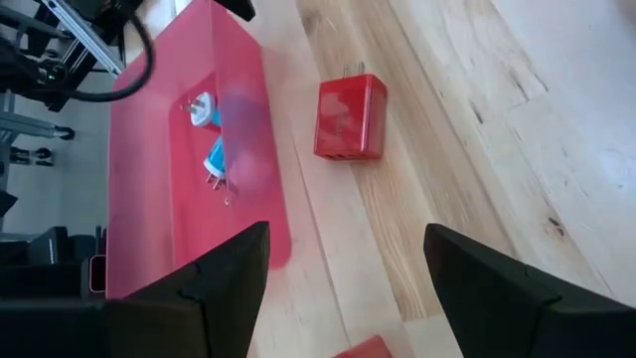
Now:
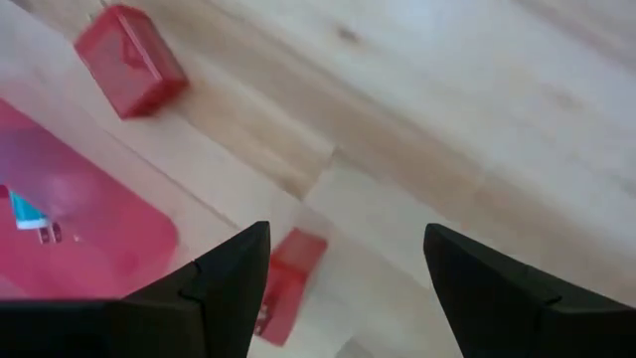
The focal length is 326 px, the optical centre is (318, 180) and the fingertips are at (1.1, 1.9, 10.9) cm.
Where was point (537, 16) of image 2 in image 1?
out of view
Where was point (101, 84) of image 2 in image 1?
[319, 120]
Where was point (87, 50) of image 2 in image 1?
[327, 92]
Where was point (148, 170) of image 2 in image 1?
[303, 195]
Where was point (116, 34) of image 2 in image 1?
[355, 96]
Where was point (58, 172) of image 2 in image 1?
[253, 150]
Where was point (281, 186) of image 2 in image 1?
[395, 295]
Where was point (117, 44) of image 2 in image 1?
[351, 103]
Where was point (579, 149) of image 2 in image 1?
out of view
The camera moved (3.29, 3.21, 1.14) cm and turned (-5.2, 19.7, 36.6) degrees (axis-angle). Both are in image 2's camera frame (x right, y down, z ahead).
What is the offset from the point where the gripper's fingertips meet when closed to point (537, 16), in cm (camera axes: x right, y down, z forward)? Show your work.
In image 1: out of view, so can't triangulate
Estimated depth ≈ 16.8 cm
Right of the camera ≈ 11.4 cm
Down from the camera ≈ -8.6 cm
From the fingertips = (right, down, depth) - fingertips = (11.4, -8.6, 16.8) - (1.1, 1.9, 10.9) = (10.3, -10.5, 5.9) cm
Would the fingertips close on that exact spot? no
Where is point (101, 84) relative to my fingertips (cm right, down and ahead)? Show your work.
In image 1: (319, 120)
Lens distortion: small
With the camera's turn undone = (319, 120) rotated by (5.2, -19.7, -36.6) degrees = (158, 134)
Disparity in x = 158 - 101 = 57 px
Pixels from centre = 158 - 318 = -160 px
Depth = (focal length · move right - pixels from centre · move ahead) / disparity = (326 · 3.29 - (-160) · 1.14) / 57 = (1072.54 - (-182.4)) / 57 = 1254.94 / 57 = 22.0 cm
Right of the camera ≈ -14.8 cm
Down from the camera ≈ -6.6 cm
From the fingertips = (right, down, depth) - fingertips = (-14.8, -6.6, 22.0) - (1.1, 1.9, 10.9) = (-15.9, -8.5, 11.1) cm
Would the fingertips close on that exact spot? no
